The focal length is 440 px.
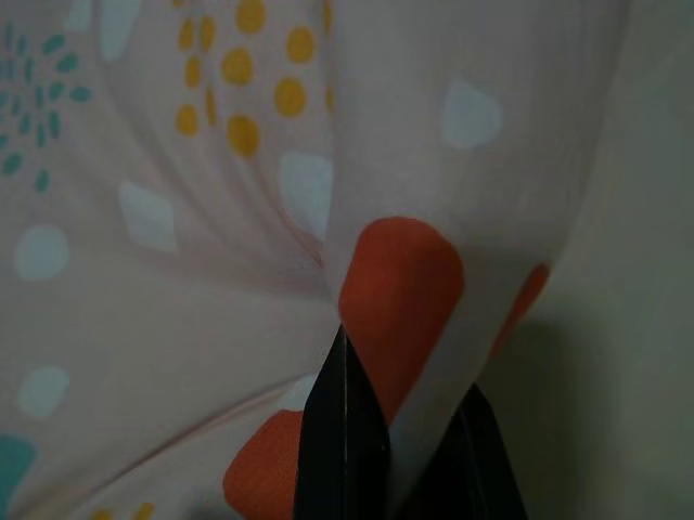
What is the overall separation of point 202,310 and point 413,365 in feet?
0.239

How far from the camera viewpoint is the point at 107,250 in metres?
0.127

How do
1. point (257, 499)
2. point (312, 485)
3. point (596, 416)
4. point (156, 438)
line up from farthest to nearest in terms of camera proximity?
point (596, 416) > point (156, 438) > point (257, 499) > point (312, 485)

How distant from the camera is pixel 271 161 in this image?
0.357 ft

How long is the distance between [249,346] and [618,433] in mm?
114

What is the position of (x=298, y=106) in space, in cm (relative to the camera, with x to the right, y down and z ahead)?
(-1.2, -3.5, 10.5)

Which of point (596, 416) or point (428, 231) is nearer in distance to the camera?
point (428, 231)

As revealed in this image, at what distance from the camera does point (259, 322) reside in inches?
4.49

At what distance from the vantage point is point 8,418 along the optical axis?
4.83 inches

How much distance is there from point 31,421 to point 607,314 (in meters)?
0.179

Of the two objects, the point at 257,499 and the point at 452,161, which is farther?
the point at 257,499

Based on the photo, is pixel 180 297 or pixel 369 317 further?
pixel 180 297

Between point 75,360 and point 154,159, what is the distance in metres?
0.062

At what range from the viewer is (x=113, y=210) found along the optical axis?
4.99 inches

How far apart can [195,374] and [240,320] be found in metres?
0.019

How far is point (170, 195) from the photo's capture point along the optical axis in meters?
0.121

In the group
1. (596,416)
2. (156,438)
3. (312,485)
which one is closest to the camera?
(312,485)

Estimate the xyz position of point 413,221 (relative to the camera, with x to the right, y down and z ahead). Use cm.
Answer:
(0.9, -0.4, 6.2)

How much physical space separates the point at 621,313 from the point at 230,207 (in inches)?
5.10

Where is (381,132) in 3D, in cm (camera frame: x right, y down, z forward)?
(0.5, -1.8, 6.7)

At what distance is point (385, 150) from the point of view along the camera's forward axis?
0.216 ft

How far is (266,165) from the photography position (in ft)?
0.360

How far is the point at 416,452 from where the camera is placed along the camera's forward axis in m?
0.066
